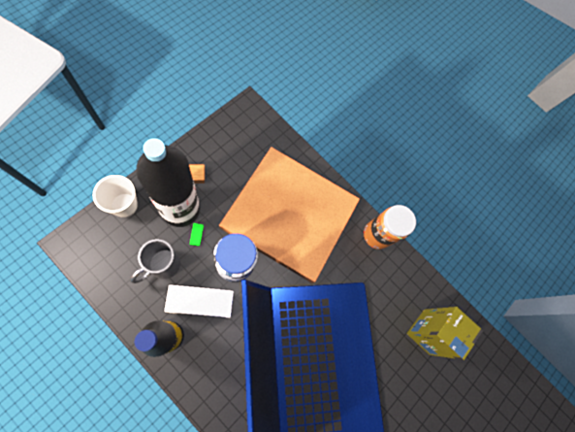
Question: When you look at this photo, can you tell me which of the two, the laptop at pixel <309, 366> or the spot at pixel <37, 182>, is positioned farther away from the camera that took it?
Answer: The spot at pixel <37, 182>

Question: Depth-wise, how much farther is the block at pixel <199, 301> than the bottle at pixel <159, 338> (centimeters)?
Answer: About 14.4 cm

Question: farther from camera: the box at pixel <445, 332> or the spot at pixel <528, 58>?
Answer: The spot at pixel <528, 58>

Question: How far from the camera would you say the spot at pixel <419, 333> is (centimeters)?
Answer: About 79.8 cm

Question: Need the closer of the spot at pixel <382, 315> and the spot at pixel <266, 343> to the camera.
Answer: The spot at pixel <266, 343>

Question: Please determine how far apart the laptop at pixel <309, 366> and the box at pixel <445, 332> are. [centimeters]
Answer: About 28.3 cm

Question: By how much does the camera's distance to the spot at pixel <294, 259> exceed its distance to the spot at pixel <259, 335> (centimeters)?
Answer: About 15.5 cm

